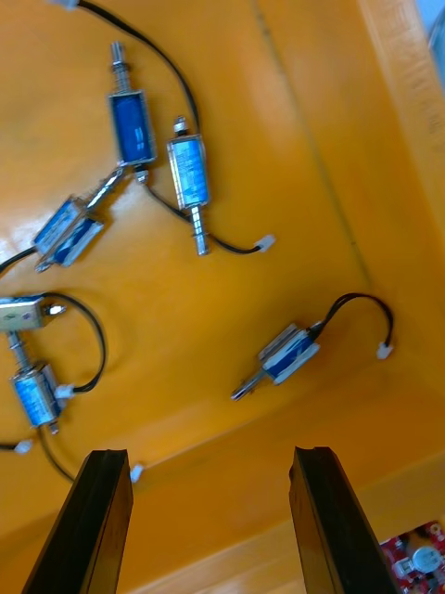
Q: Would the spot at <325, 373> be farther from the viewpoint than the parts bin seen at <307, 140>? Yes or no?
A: Yes
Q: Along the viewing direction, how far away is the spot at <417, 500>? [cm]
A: 14.4 centimetres
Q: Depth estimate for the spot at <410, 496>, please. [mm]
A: 143 millimetres
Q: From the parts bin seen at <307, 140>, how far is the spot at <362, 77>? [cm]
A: 5.6 centimetres
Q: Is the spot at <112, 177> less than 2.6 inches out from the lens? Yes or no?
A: No
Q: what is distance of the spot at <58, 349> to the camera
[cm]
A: 19.2 centimetres
